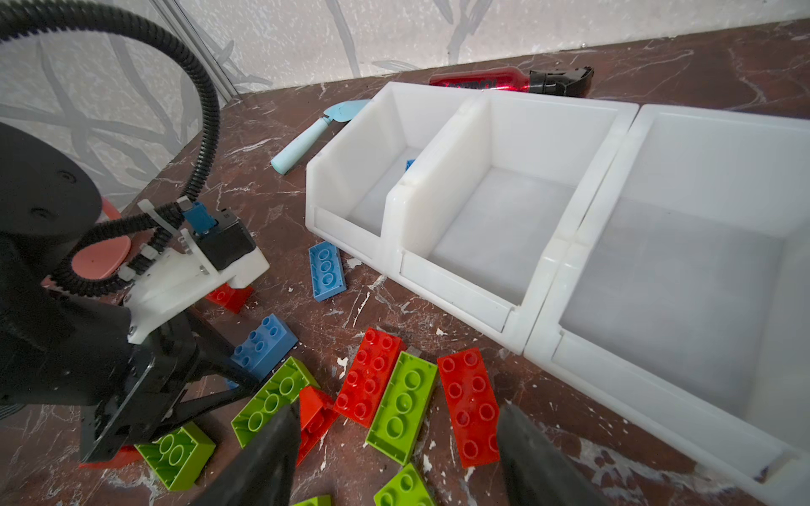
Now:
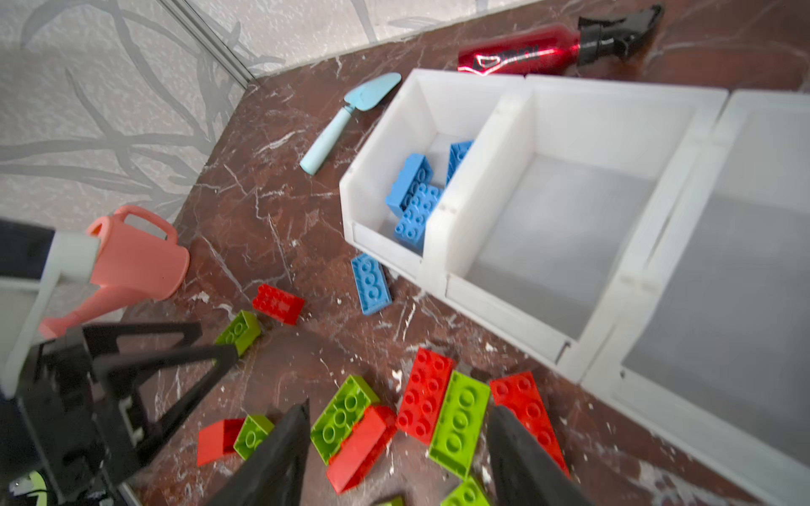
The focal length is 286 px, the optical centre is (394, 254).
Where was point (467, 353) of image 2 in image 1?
[417, 338]
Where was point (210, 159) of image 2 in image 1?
[177, 157]
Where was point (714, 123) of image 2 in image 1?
[629, 126]
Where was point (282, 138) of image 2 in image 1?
[256, 143]
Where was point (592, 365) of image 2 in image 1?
[534, 328]
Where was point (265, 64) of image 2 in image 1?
[252, 83]
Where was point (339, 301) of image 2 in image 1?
[291, 289]
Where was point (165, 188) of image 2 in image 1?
[119, 178]
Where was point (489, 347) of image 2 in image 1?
[439, 332]
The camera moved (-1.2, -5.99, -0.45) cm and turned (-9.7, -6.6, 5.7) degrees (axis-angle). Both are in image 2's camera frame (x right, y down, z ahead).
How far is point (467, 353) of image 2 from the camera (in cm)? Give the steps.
Match in image 1: (417, 338)
Lens distortion: small
Without the rotation = (417, 338) rotated by (9.7, 6.6, -5.7) degrees = (455, 284)
Disparity in y = 284 - 353 = -69 px
Pixels from centre = 284 - 254 = 30 px
Depth = (focal length * move down - pixels from centre * move ahead) / disparity = (286 * (-5.99) - 30 * (-0.45)) / (-69) = (-1713.14 - (-13.5)) / (-69) = -1699.64 / (-69) = 24.6 cm
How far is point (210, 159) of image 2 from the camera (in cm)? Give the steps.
Match in image 1: (177, 157)
Lens distortion: small
Without the rotation = (177, 157) rotated by (9.7, 6.6, -5.7) degrees = (203, 131)
Disparity in y = 131 - 159 = -28 px
Pixels from centre = 131 - 254 = -123 px
Depth = (focal length * move down - pixels from centre * move ahead) / disparity = (286 * (-5.99) - (-123) * (-0.45)) / (-28) = (-1713.14 - 55.35) / (-28) = -1768.49 / (-28) = 63.2 cm
